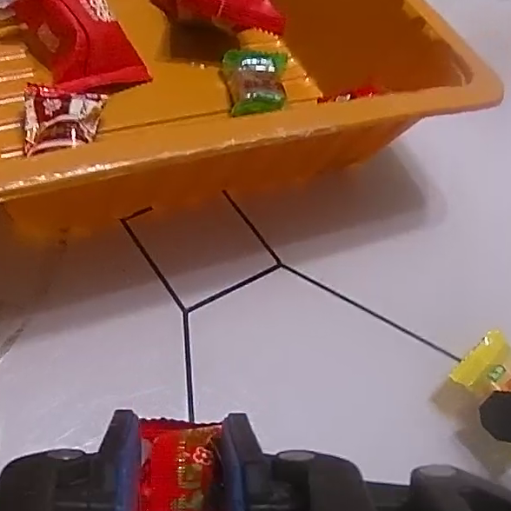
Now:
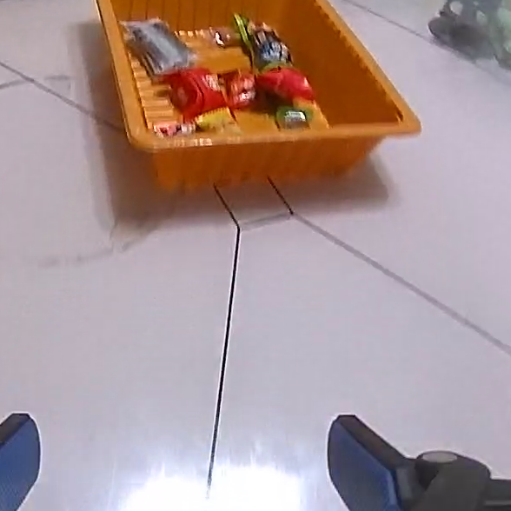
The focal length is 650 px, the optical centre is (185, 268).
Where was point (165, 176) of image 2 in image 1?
[28, 224]
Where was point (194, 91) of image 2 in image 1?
[69, 29]
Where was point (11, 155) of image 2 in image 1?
out of view
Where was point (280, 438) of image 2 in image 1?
out of view
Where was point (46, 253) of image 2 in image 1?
out of view
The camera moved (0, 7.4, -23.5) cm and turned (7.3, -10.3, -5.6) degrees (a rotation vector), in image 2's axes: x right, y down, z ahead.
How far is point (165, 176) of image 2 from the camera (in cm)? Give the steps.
In image 1: (28, 224)
Lens distortion: small
With the camera's turn undone = (28, 224) rotated by (-7.3, 10.3, 5.6) degrees = (149, 298)
Parallax in y = 298 - 176 = 122 px
Pixels from centre = 298 - 268 = 30 px
Depth = (focal length * move down - pixels from centre * move ahead) / parallax = (650 * 7.4 - 30 * (-23.5)) / 122 = (4810 - (-705)) / 122 = 5515 / 122 = 45.2 cm
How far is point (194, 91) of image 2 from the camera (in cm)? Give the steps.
In image 1: (69, 29)
Lens distortion: too large to triangulate
Estimated depth: about 51.0 cm
